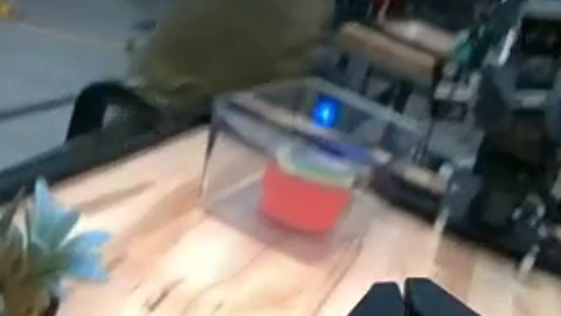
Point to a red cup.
(302,193)
